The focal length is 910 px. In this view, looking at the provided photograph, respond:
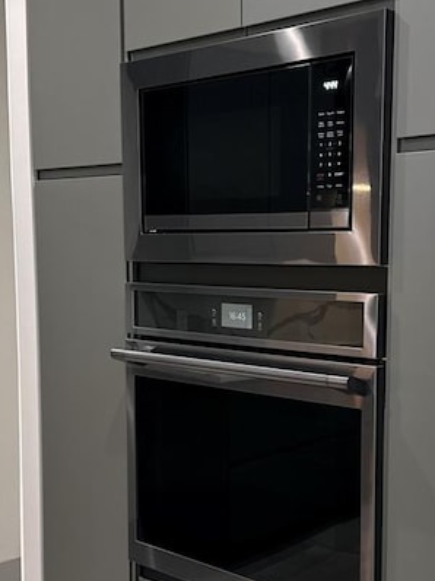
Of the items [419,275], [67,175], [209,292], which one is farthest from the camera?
[67,175]

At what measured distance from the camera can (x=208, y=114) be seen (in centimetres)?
193

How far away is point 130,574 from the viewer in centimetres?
218

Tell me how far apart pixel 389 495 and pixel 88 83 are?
1.21 meters

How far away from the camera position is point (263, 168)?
1.82 metres

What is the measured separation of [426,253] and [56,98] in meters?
1.13

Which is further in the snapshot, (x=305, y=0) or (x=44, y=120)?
(x=44, y=120)

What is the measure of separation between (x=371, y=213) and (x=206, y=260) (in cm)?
44

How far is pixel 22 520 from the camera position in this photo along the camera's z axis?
8.27 ft

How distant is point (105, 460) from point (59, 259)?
51cm

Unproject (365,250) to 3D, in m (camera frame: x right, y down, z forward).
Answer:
(0.27, -0.07, 1.63)

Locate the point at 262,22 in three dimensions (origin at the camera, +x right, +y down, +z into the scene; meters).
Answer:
(0.09, -0.52, 1.81)

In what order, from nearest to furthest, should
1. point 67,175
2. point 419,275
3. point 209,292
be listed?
point 419,275, point 209,292, point 67,175

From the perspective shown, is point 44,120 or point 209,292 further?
point 44,120

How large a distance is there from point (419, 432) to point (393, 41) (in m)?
0.69

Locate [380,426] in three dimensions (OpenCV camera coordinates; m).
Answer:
(0.30, 0.25, 1.64)

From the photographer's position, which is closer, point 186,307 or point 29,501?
point 186,307

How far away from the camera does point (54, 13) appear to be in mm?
2285

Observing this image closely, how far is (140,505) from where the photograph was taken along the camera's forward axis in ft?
7.03

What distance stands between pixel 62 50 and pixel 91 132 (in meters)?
0.23

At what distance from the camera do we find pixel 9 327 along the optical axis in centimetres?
361

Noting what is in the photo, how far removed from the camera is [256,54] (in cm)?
180

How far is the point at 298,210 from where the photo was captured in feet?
5.73
